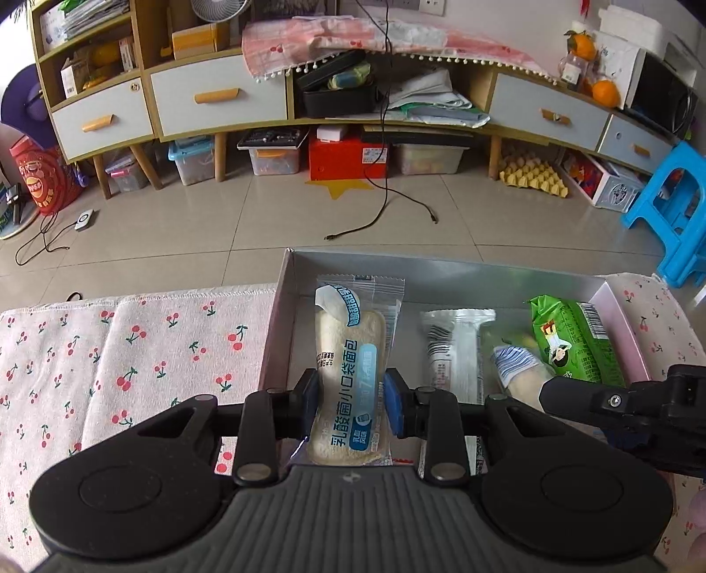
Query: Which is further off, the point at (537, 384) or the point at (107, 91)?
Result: The point at (107, 91)
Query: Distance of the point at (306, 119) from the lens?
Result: 768 millimetres
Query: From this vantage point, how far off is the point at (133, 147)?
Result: 754 millimetres
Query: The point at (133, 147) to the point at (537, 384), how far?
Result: 1087 millimetres
